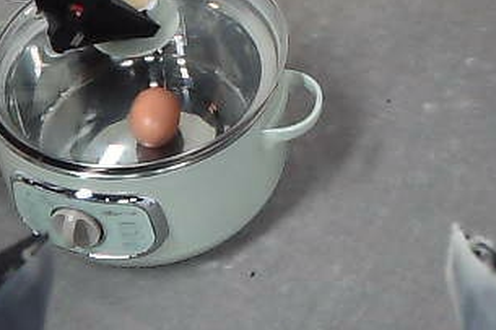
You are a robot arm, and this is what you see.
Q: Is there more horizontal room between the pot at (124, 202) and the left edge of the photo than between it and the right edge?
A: No
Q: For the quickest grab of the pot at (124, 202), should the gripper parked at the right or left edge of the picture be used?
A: Left
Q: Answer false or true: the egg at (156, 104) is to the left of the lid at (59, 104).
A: False
